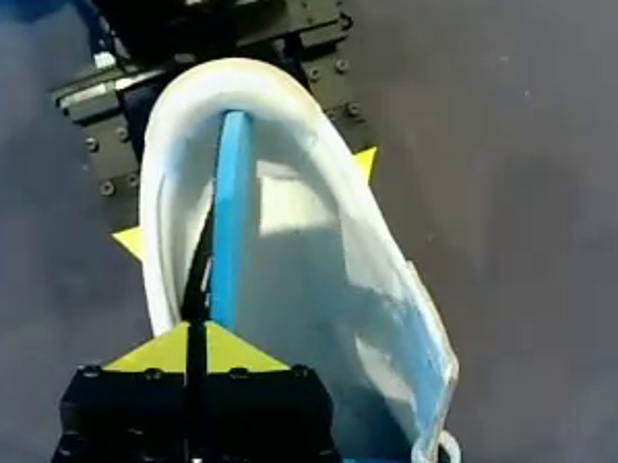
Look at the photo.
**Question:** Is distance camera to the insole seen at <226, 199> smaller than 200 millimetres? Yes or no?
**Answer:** Yes

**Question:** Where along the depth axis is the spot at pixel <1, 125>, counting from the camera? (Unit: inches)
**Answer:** Roughly 8.7 inches

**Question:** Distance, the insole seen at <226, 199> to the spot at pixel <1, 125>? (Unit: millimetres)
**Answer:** Roughly 213 millimetres

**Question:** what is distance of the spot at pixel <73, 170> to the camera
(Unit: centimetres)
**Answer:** Roughly 22.4 centimetres

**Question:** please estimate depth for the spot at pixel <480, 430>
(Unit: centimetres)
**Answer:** Roughly 23.6 centimetres

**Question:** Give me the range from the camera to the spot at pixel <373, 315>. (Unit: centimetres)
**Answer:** Roughly 14.1 centimetres

